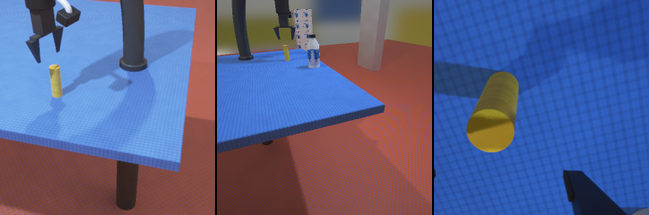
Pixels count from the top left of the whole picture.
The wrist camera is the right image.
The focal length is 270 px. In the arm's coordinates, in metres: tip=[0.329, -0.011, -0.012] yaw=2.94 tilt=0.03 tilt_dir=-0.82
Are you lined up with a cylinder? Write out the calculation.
Cylinder: at (495, 114)
Going straight down, the gripper lands at: (503, 143)
Offset right in the image: about -0.005 m
Offset up in the image: about 0.019 m
Image right, in the arm's axes = (cos(yaw), sin(yaw)) = (cos(2.94), sin(2.94)) = (-0.980, 0.200)
Image up, in the arm's axes = (-sin(yaw), cos(yaw)) = (-0.200, -0.980)
Move = offset right * image right + offset up * image up = -0.005 * (-0.980, 0.200) + 0.019 * (-0.200, -0.980) = (0.001, -0.020) m
Target = tip + move = (0.329, -0.011) + (0.001, -0.020) = (0.330, -0.031) m
Distance to move = sqrt(0.001^2 + (-0.020)^2) = 0.02002 m
Lined up (within 0.02 m)? 0.02002 >= 0.02, so no
